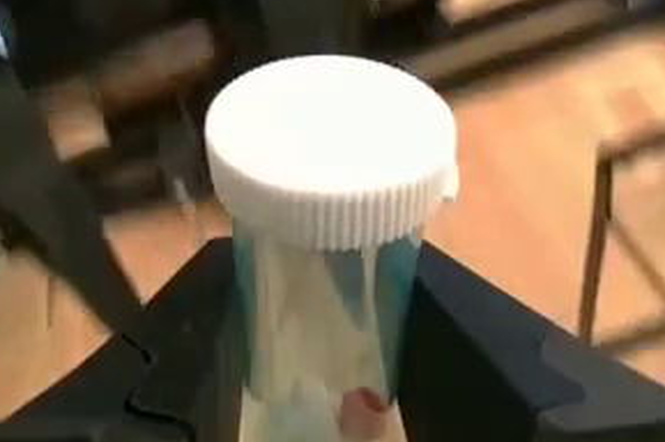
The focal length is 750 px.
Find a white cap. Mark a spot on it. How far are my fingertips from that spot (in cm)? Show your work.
Where the fingertips would meet: pixel (319, 266), depth ≈ 10.9 cm
White cap: pixel (332, 130), depth ≈ 8.2 cm
Ahead = object depth − fingertip depth = 8.2 − 10.9 = -2.7 cm
Right of the fingertips ≈ -0.1 cm
Down from the fingertips ≈ -2.0 cm
Distance = √(ahead² + right² + down²) = √((-2.7)² + (-0.1)² + (-2.0)²) = 3.4 cm
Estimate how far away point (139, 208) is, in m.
0.607
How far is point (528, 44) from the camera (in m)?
0.605
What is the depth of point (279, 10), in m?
0.193
